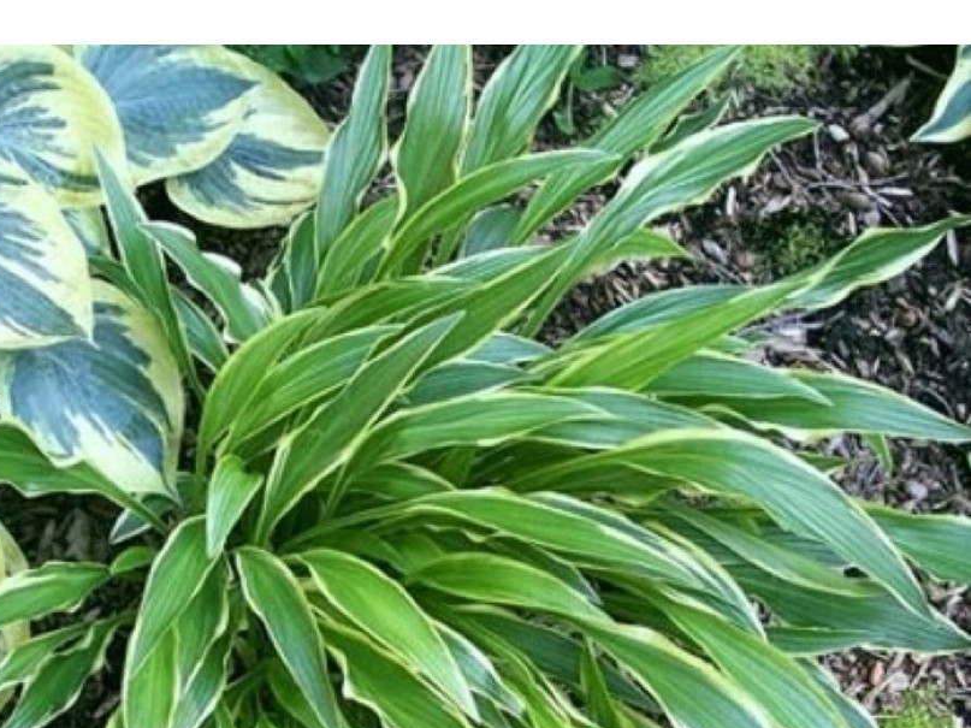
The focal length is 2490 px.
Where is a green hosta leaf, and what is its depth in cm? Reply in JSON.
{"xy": [769, 491], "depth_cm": 127.5}
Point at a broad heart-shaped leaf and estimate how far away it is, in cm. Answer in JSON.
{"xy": [101, 395], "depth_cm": 137.4}
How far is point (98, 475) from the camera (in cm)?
132.4
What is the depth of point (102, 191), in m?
1.379
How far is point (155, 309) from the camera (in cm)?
137.1
